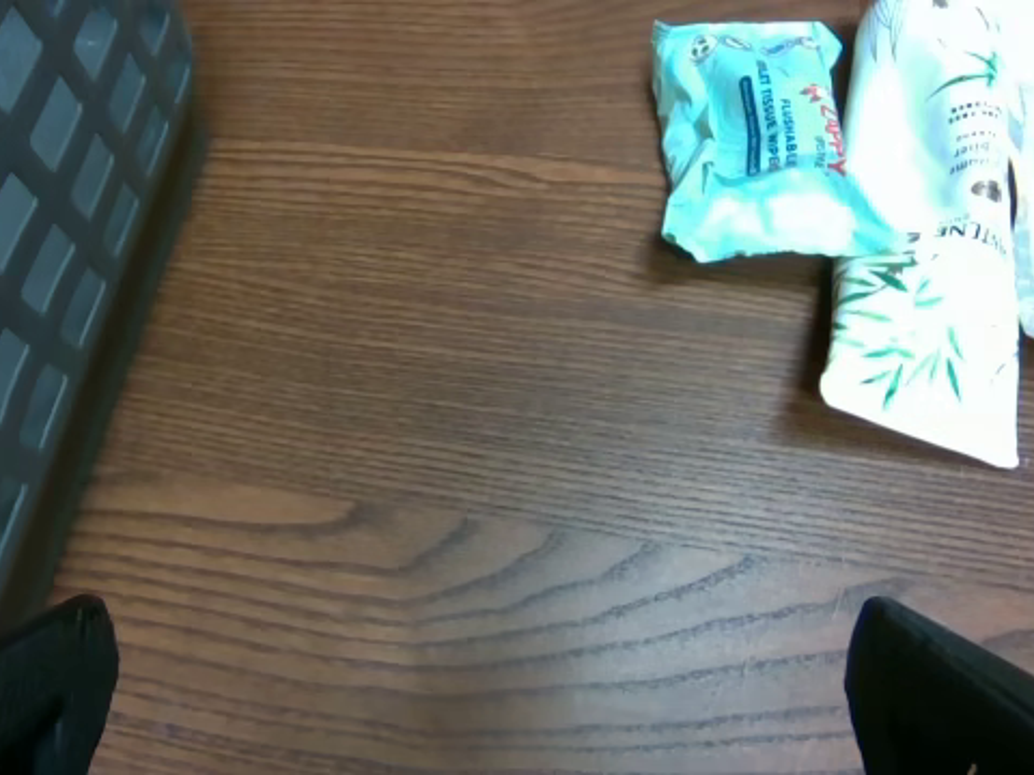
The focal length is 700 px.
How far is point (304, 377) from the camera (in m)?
0.272
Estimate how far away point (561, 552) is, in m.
0.237
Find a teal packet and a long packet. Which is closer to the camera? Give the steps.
Teal packet: at (765, 196), depth ≈ 24.9 cm
Long packet: at (920, 375), depth ≈ 22.5 cm
Comparison: 22.5 < 24.9
Closer to the camera: long packet
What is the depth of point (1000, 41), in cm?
25.4
